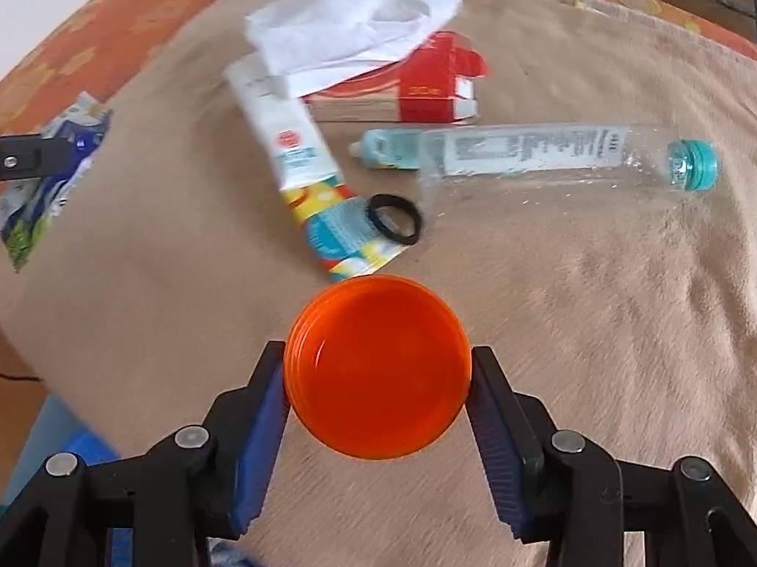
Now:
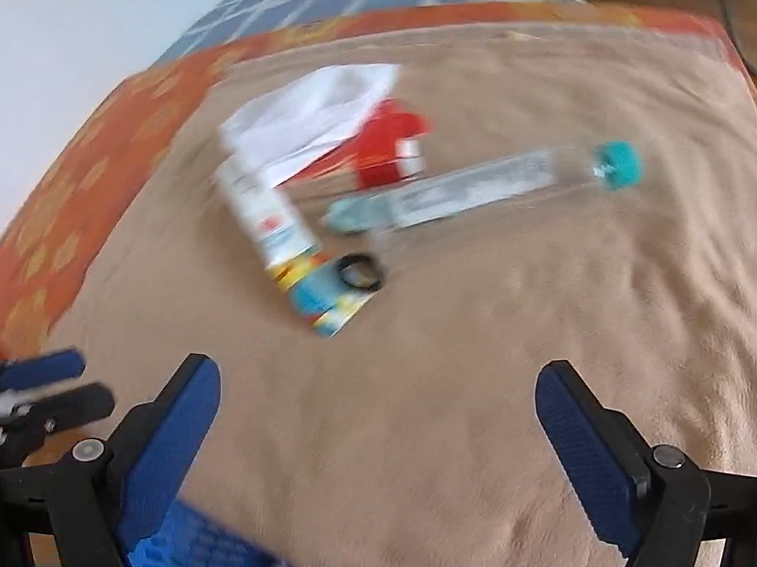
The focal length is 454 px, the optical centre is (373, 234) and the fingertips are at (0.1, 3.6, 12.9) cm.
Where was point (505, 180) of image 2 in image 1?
[573, 150]
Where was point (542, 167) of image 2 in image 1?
[614, 146]
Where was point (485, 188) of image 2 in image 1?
[551, 153]
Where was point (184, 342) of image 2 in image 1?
[160, 266]
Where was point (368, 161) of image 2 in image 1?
[415, 92]
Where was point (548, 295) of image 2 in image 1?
[606, 291]
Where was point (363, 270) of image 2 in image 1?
[397, 216]
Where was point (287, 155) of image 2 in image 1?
[320, 63]
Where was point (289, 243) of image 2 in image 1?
[309, 167]
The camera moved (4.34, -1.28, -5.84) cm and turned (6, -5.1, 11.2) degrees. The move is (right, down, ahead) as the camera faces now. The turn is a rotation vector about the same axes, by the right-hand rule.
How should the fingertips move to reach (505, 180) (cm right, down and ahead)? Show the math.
Match in image 1: (573, 150)
Lens distortion: too large to triangulate
Depth by eye ~ 30.5 cm
Right of the camera ~ 9.2 cm
Down from the camera ~ -3.7 cm
Offset = (right, down, depth) - fingertips = (9.2, -3.7, 30.5) - (0.1, 3.6, 12.9) = (9.1, -7.3, 17.6) cm
Between the fingers? no
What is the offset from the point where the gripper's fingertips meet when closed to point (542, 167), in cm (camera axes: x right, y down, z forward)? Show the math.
Match in image 1: (614, 146)
Lens distortion: too large to triangulate
Depth by eye ~ 30.5 cm
Right of the camera ~ 12.1 cm
Down from the camera ~ -4.7 cm
Offset = (right, down, depth) - fingertips = (12.1, -4.7, 30.5) - (0.1, 3.6, 12.9) = (12.0, -8.3, 17.6) cm
Between the fingers? no
